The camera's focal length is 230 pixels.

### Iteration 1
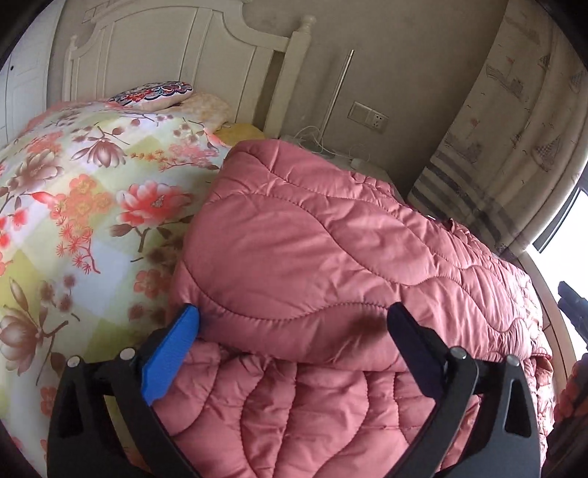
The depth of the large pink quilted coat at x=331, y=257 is 12.6cm.
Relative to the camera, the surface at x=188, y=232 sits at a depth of 13.0cm.
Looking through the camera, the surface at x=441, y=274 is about 14.5cm away.
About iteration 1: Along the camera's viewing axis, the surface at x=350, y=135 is 94.4cm out.
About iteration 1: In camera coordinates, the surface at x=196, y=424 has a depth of 6.9cm.

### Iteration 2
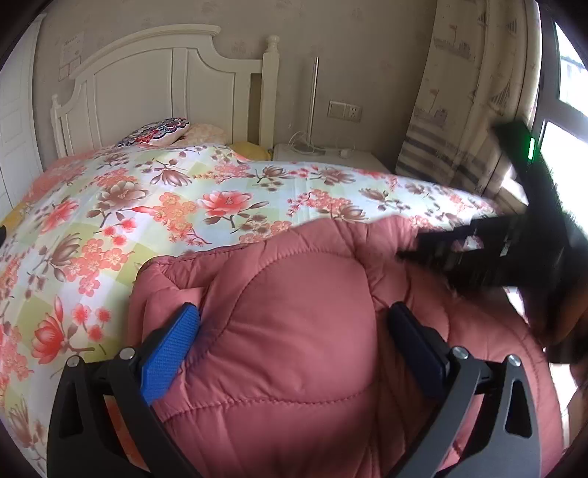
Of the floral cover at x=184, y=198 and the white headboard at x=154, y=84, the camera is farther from the white headboard.
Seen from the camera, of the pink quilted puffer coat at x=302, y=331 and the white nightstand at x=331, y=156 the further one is the white nightstand.
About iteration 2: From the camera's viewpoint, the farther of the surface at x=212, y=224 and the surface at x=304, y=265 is the surface at x=212, y=224.
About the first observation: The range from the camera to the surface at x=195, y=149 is 29.7cm.
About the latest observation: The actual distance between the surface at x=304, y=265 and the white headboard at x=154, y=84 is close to 126.9cm.
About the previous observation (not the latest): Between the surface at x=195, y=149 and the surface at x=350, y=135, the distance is 83.5cm.
